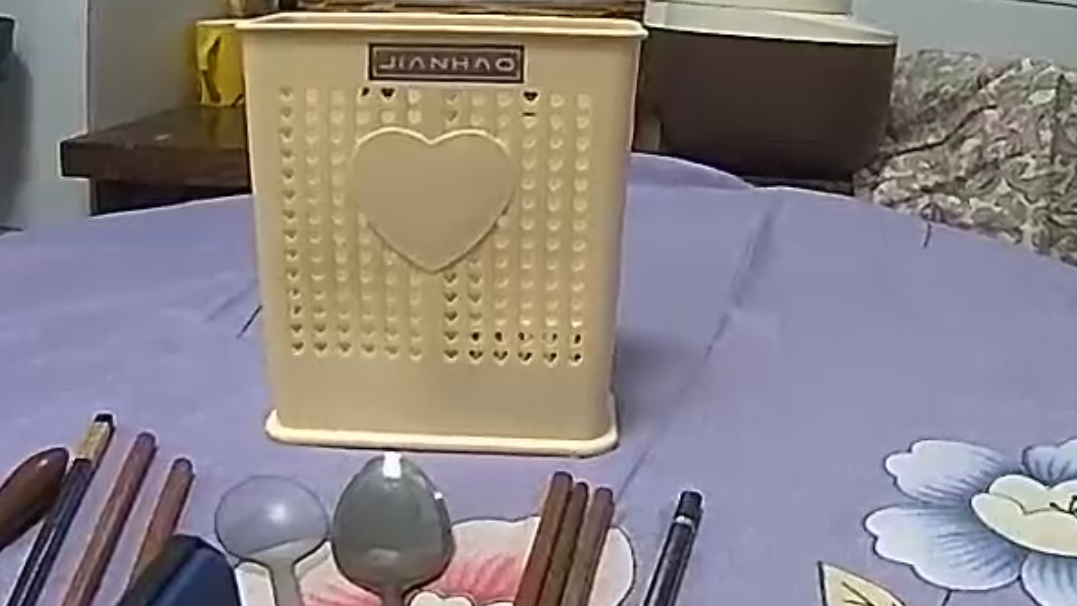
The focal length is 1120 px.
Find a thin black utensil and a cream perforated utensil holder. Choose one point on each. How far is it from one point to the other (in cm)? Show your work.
Thin black utensil: at (690, 505), depth ≈ 36.6 cm
Cream perforated utensil holder: at (437, 159), depth ≈ 37.6 cm
Gap in the image plane ≈ 14.5 cm
Depth gap = 37.6 − 36.6 = 1.0 cm
Straight-line distance = √(gap in the image plane² + depth gap²) = √(14.5² + 1.0²) = 14.5 cm
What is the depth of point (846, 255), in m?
0.690
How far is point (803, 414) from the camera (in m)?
0.458
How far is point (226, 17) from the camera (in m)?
1.404
